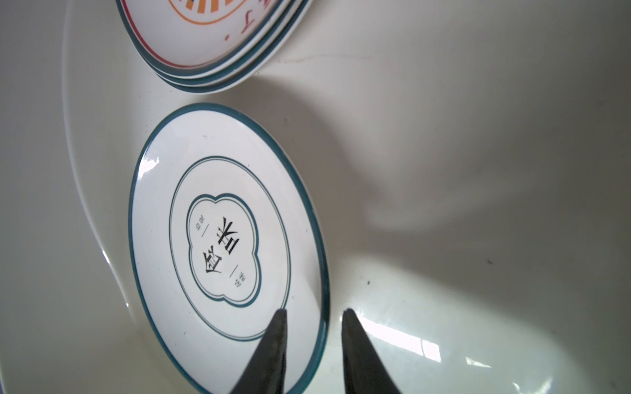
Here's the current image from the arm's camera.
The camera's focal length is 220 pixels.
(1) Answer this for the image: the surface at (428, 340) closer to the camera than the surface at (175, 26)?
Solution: yes
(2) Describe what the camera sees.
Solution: A white plate with a dark teal rim and black characters in its middle lies on a pale, shiny surface. A small stack of similar plates is partly in view at the top, the uppermost one with an orange and red design. Two dark gripper fingers reach in from the bottom edge.
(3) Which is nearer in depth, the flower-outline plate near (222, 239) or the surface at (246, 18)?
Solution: surface at (246, 18)
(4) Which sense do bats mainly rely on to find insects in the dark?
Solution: Most insect-eating bats rely on hearing, listening for the echoes of their own calls.
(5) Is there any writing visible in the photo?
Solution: Yes, there is.
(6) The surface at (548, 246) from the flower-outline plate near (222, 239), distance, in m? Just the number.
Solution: 0.163
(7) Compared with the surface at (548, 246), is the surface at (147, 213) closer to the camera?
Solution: no
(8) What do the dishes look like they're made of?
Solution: They seem to be made of a glossy ceramic or a similar hard, glazed-looking material.
